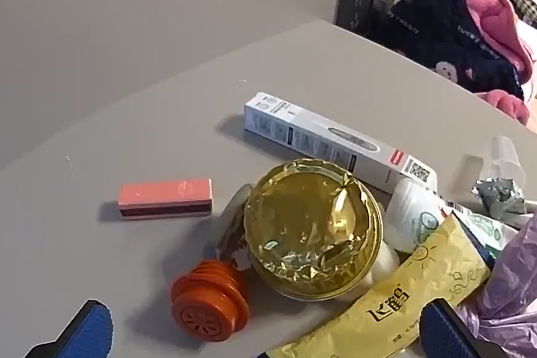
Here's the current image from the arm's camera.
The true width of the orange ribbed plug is 43 millimetres.
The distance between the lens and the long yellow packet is 193 millimetres.
